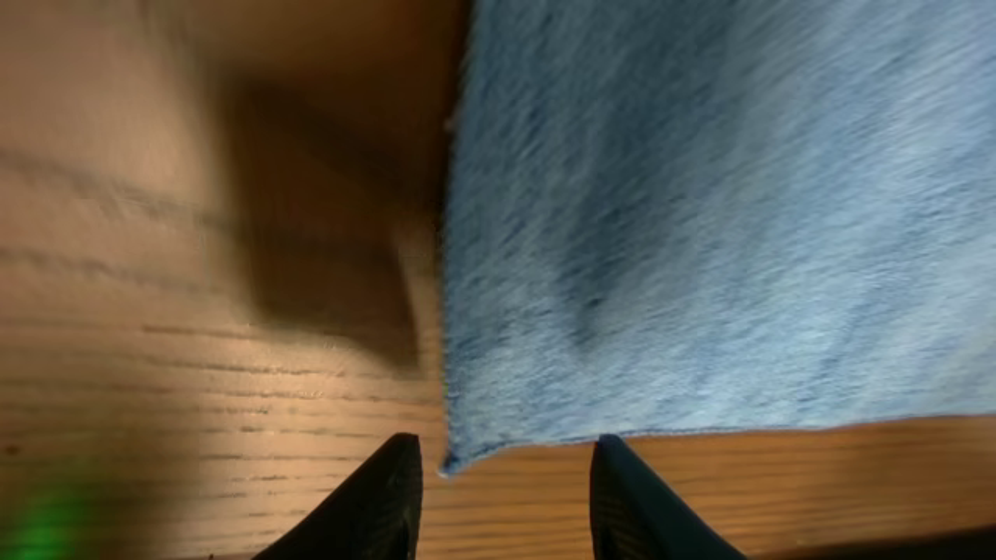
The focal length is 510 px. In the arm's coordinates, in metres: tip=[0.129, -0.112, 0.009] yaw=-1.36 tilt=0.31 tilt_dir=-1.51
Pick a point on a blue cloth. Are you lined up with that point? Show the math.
Blue cloth: at (721, 209)
Spot straight below the gripper: (468, 386)
Gap right in the picture ≈ 0.057 m
Gap up in the picture ≈ 0.037 m
Picture right, in the arm's axes = (cos(yaw), sin(yaw)) = (cos(-1.36), sin(-1.36)) = (0.209, -0.978)
Picture up, in the arm's axes = (-sin(yaw), cos(yaw)) = (0.978, 0.209)
Move = gap right × picture right + gap up × picture up = 0.057 × (0.209, -0.978) + 0.037 × (0.978, 0.209) = (0.048, -0.048) m
Goal = tip + move = (0.129, -0.112) + (0.048, -0.048) = (0.177, -0.160) m
Distance to move = √(0.048² + (-0.048)²) = 0.068 m
Lined up (within 0.02 m)? 0.068 ≥ 0.02, so no
